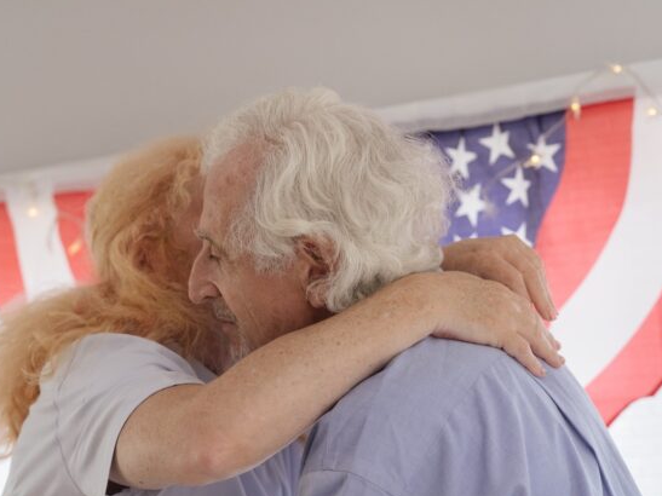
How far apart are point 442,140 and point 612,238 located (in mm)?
480

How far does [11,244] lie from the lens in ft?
9.45

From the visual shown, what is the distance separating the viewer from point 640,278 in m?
2.25

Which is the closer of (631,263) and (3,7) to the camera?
(631,263)

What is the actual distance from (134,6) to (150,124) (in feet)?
1.16

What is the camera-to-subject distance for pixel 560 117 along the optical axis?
237 cm

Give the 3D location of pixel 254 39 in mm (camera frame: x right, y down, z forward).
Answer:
(-208, -571, 2756)

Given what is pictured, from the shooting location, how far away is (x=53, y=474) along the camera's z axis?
4.25 ft

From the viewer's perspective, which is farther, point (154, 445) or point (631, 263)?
point (631, 263)

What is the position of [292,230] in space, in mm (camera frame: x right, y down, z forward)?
(-43, -20, 1126)

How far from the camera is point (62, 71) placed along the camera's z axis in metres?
2.99

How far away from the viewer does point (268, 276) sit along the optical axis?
3.87 ft

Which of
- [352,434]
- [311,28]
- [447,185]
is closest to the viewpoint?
[352,434]

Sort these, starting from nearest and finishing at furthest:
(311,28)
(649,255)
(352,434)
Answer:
(352,434) < (649,255) < (311,28)

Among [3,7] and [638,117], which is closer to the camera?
[638,117]

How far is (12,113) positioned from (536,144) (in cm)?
159

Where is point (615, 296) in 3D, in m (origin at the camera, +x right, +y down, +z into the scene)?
(0.65, 0.11, 2.27)

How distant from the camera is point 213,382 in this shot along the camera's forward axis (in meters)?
1.09

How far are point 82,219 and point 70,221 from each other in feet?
0.15

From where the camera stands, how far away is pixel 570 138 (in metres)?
2.35

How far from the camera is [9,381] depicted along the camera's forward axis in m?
1.50

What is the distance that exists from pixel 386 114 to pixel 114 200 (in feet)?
3.55

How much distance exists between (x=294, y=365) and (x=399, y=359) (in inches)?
4.4
